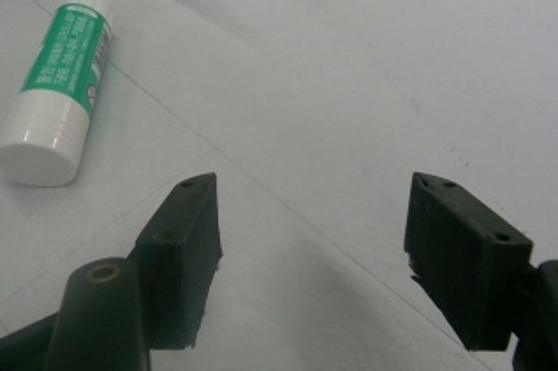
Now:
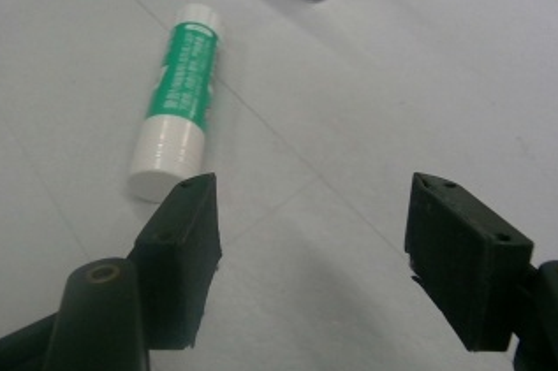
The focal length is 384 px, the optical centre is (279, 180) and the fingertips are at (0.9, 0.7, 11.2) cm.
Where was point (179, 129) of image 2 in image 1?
[55, 104]
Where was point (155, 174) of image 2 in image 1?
[25, 148]
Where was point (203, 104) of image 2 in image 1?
[84, 81]
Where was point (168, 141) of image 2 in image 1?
[41, 115]
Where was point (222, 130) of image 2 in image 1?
[113, 112]
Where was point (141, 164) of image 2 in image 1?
[9, 138]
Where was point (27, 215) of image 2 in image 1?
out of view
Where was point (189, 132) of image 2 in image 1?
[68, 108]
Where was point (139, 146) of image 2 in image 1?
[8, 120]
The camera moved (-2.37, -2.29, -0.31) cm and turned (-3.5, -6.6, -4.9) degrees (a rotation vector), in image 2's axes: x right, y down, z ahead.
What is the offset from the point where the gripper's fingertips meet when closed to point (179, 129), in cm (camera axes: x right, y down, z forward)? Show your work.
Match in image 1: (55, 104)
Lens distortion: small
Corrected for the turn = (55, 104) rotated by (3.5, 6.6, 4.9) degrees = (116, 68)
Shift in x = 116 − 179 = -63 px
Pixels from centre = 116 − 279 = -163 px
Depth = (focal length × move right − pixels from centre × move ahead) / shift = (384 × (-2.37) − (-163) × (-0.31)) / (-63) = (-910.08 − 50.53) / (-63) = -960.61 / (-63) = 15.2 cm
Right of the camera = (x − centre x) × depth / focal length = (179 − 279) × 15.2 / 384 = -4.0 cm
Down from the camera = (y − centre y) × depth / focal length = (129 − 180) × 15.2 / 384 = -2.0 cm
Offset = (right, down, depth) − fingertips = (-4.0, -2.0, 15.2) − (0.9, 0.7, 11.2) = (-4.9, -2.7, 4.0) cm
Between the fingers? no
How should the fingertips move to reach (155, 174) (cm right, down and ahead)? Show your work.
Match in image 1: (25, 148)
Lens distortion: small
Corrected for the turn = (25, 148) rotated by (3.5, 6.6, 4.9) degrees = (87, 108)
Shift in x = 87 − 155 = -68 px
Pixels from centre = 87 − 279 = -192 px
Depth = (focal length × move right − pixels from centre × move ahead) / shift = (384 × (-2.37) − (-192) × (-0.31)) / (-68) = (-910.08 − 59.52) / (-68) = -969.6 / (-68) = 14.3 cm
Right of the camera = (x − centre x) × depth / focal length = (155 − 279) × 14.3 / 384 = -4.6 cm
Down from the camera = (y − centre y) × depth / focal length = (174 − 180) × 14.3 / 384 = -0.2 cm
Offset = (right, down, depth) − fingertips = (-4.6, -0.2, 14.3) − (0.9, 0.7, 11.2) = (-5.5, -0.9, 3.1) cm
Between the fingers? no
